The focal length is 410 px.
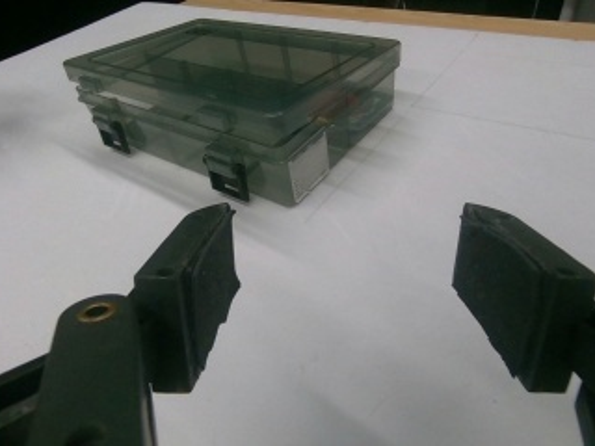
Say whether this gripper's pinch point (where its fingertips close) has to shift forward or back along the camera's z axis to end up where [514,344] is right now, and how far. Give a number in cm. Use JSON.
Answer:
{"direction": "back", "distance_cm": 3.3}

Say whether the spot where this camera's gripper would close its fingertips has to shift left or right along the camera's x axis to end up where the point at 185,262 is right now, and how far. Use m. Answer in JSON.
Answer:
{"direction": "left", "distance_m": 0.034}

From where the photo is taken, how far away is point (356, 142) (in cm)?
26.2

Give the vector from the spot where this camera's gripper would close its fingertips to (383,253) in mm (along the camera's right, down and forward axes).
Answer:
(29, 8, 83)

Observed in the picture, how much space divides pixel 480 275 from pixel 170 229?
7.17 inches

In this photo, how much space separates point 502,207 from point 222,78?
20.2 cm

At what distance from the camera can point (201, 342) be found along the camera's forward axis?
79mm

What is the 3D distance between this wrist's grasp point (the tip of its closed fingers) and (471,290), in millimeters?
35

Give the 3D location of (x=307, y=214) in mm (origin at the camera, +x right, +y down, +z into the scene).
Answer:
(6, -5, 223)

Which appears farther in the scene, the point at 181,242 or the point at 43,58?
the point at 43,58

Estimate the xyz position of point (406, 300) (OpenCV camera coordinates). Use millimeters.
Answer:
(48, 34, 174)

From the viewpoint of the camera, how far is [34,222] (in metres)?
0.256

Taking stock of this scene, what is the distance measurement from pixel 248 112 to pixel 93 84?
0.138m

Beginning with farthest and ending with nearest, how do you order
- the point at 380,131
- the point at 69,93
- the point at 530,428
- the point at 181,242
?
the point at 69,93
the point at 380,131
the point at 530,428
the point at 181,242

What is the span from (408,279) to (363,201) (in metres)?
0.058

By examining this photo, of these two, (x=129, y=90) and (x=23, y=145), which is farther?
(x=23, y=145)

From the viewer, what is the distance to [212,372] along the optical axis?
0.164m

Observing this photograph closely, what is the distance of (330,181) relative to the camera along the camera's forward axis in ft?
0.792

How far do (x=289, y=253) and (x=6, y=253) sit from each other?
0.166 m

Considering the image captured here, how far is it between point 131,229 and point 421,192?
0.167 metres

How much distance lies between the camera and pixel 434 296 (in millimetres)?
173

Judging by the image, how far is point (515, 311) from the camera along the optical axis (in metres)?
0.078

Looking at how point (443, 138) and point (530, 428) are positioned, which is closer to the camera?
point (530, 428)

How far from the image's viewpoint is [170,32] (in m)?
0.337

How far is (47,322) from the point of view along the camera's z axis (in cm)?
19.5

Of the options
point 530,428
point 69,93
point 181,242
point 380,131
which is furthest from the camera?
point 69,93

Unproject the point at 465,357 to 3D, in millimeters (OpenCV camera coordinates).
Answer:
(65, 52, 152)
